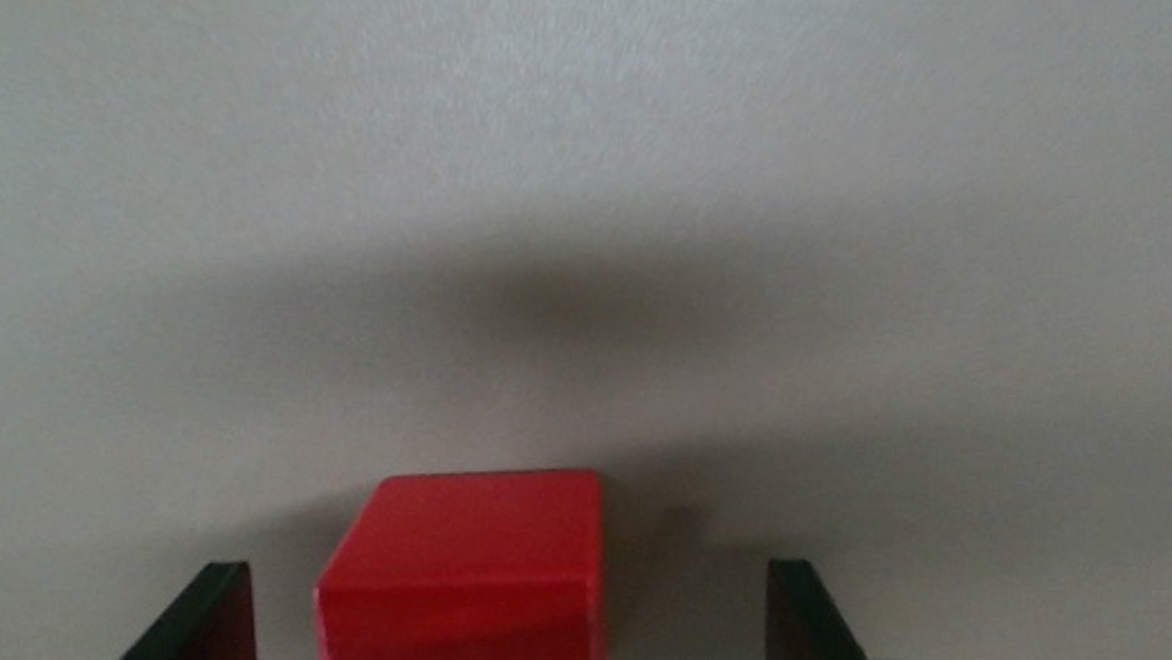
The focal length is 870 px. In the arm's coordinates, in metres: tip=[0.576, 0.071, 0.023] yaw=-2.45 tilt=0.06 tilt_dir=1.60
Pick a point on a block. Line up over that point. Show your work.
Block: pixel (465, 625)
Going straight down, the gripper lands at: (511, 581)
Offset right in the image ≈ -0.005 m
Offset up in the image ≈ 0.003 m
Image right, in the arm's axes = (cos(yaw), sin(yaw)) = (cos(-2.45), sin(-2.45)) = (-0.770, -0.638)
Image up, in the arm's axes = (-sin(yaw), cos(yaw)) = (0.638, -0.770)
Move = offset right × image right + offset up × image up = -0.005 × (-0.770, -0.638) + 0.003 × (0.638, -0.770) = (0.006, 0.001) m
Target = tip + move = (0.576, 0.071) + (0.006, 0.001) = (0.582, 0.072) m
Length of the move = √(0.006² + 0.001²) = 0.006 m
Lined up already (within 0.02 m)? 0.006 < 0.02, so yes
